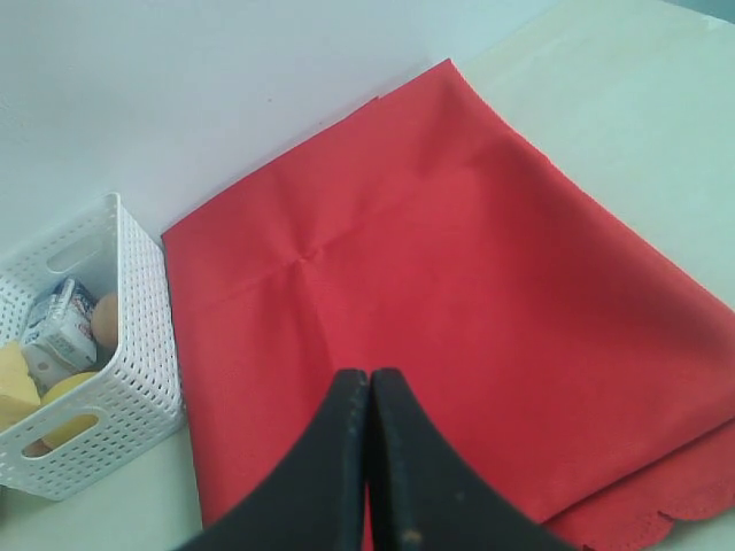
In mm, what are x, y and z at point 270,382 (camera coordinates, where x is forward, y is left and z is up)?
(384, 64, -88)

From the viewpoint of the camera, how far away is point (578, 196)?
35.9cm

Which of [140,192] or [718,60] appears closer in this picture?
[718,60]

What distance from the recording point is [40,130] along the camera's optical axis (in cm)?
45.5

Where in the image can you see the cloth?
[458, 288]

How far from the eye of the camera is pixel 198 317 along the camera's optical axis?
448 mm

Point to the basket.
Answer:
(80, 369)

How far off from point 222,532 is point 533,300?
0.302 m

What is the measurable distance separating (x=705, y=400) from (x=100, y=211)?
473 millimetres

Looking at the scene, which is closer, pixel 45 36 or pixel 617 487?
pixel 617 487

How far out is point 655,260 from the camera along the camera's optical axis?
1.016ft

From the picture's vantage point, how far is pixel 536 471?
0.907 feet

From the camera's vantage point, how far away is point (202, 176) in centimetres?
52.7

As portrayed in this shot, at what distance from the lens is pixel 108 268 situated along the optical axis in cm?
53.6

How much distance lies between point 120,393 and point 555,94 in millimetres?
400

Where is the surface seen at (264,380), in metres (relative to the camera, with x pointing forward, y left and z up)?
(0.387, 0.069, -0.087)

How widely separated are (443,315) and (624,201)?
141mm

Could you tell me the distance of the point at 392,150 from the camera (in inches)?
18.93

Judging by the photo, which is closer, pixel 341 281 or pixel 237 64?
pixel 341 281
